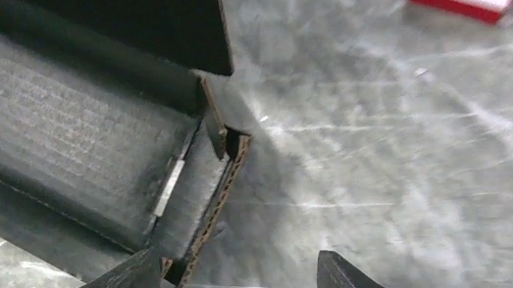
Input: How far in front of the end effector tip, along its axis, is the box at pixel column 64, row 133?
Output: 3 in
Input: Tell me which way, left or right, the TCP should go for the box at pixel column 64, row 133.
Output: left
